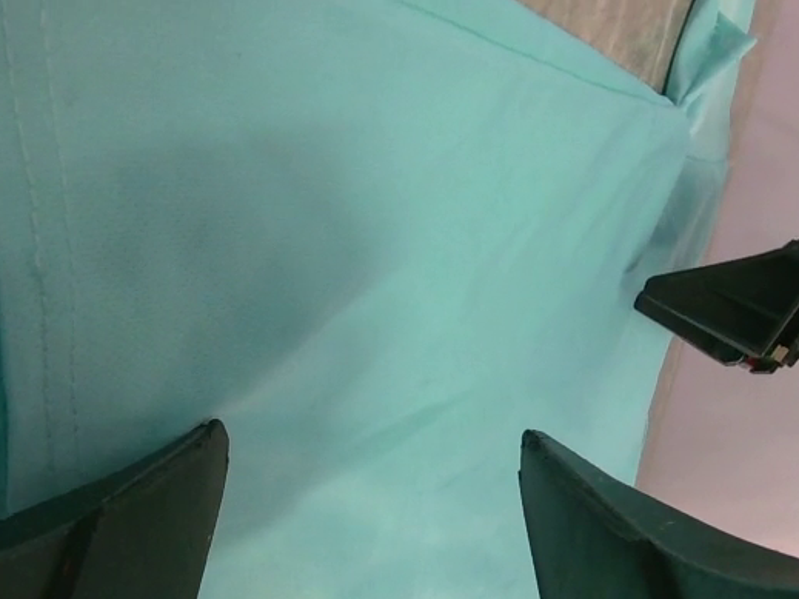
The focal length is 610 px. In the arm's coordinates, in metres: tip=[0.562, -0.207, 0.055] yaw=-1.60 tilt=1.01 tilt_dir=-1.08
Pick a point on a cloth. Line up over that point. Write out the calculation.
Cloth: at (336, 227)
Where the gripper would land: (278, 401)
Gap right in the picture ~ 0.024 m
Gap up in the picture ~ 0.045 m
Picture right, in the arm's axes = (cos(yaw), sin(yaw)) = (cos(-1.60), sin(-1.60)) = (-0.029, -1.000)
Picture up, in the arm's axes = (-sin(yaw), cos(yaw)) = (1.000, -0.029)
Move = gap right * picture right + gap up * picture up = 0.024 * (-0.029, -1.000) + 0.045 * (1.000, -0.029) = (0.044, -0.025) m
Goal = tip + move = (0.562, -0.207) + (0.044, -0.025) = (0.606, -0.232) m
Distance to move = sqrt(0.044**2 + (-0.025)**2) = 0.051 m
Lined up before moving (within 0.02 m)? 0.051 >= 0.02, so no
